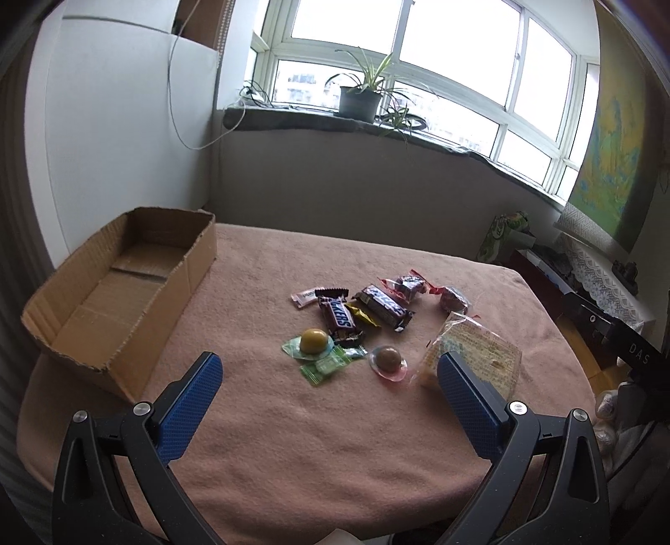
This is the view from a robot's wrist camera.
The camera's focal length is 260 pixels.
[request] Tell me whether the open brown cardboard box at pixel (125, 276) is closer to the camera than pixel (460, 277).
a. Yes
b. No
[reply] a
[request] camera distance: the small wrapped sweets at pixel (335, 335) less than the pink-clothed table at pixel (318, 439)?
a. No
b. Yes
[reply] a
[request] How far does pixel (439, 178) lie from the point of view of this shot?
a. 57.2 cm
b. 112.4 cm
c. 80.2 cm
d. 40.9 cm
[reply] c
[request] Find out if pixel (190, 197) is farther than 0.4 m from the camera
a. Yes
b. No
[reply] a
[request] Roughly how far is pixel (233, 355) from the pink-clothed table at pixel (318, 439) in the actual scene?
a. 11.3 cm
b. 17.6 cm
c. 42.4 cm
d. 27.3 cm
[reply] a
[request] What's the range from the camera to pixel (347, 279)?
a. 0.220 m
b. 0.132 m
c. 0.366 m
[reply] c
